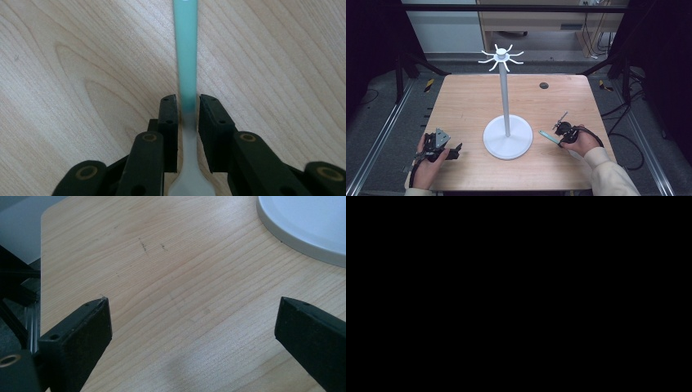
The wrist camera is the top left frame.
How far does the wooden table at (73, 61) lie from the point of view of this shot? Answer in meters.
about 0.111 m
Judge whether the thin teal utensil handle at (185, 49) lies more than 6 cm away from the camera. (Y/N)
Y
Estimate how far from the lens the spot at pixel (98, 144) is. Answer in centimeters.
about 11.7 cm
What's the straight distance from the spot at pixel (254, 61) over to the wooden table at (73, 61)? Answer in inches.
about 4.5 in
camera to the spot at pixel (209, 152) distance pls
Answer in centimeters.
about 8.1 cm
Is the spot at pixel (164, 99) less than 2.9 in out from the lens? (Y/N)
N
